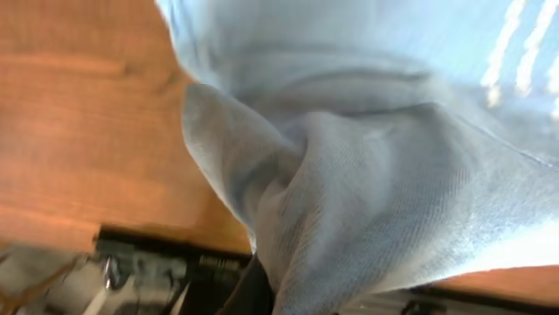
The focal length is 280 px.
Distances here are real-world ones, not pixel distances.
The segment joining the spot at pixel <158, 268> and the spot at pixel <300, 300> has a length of 12 in.
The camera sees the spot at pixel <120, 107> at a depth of 10 in.
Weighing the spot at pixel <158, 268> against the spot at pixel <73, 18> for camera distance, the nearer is the spot at pixel <73, 18>.
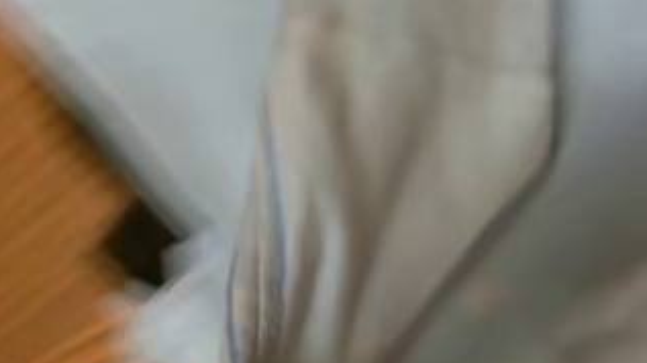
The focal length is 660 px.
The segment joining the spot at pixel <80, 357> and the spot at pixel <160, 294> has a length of 2 in.
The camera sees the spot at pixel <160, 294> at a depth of 12 in.
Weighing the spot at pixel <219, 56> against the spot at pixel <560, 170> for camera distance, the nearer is the spot at pixel <560, 170>.
